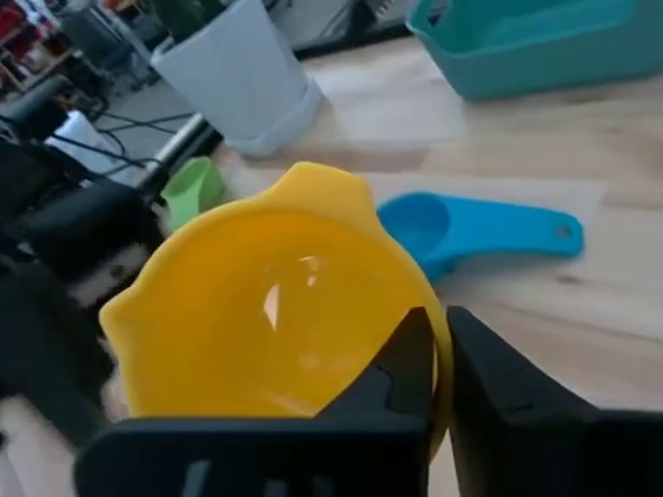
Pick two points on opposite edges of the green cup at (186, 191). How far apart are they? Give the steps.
Physical size: about 6.7 cm
Opposite edges: (166, 204), (218, 173)
Size in pixels = sqrt((218 - 166)^2 + (204 - 173)^2) = 61 px
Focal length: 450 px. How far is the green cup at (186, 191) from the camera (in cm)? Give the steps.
Depth = focal length * physical size / size in pixels = 450 * 6.7 / 61 = 49.4 cm
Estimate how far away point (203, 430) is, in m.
0.033
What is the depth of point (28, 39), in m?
3.377
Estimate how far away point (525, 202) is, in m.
0.291
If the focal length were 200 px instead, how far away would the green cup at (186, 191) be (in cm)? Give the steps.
Depth = focal length * physical size / size in pixels = 200 * 6.7 / 61 = 22.0 cm
